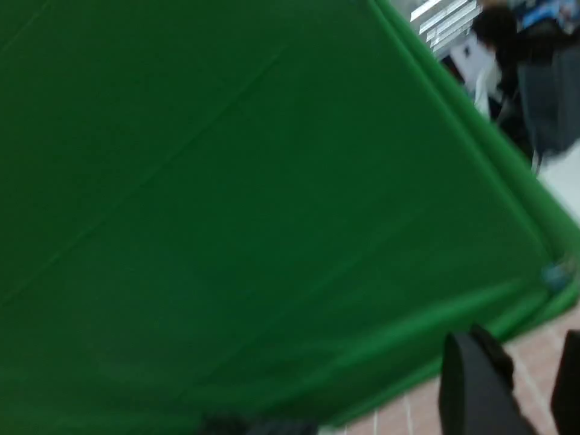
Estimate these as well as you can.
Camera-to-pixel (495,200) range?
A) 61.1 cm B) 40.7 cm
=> A) 61.1 cm
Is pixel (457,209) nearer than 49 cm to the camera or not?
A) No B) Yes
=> A) No
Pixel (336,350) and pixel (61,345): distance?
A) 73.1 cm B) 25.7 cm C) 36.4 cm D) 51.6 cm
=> C) 36.4 cm
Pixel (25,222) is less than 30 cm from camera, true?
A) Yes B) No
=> B) No
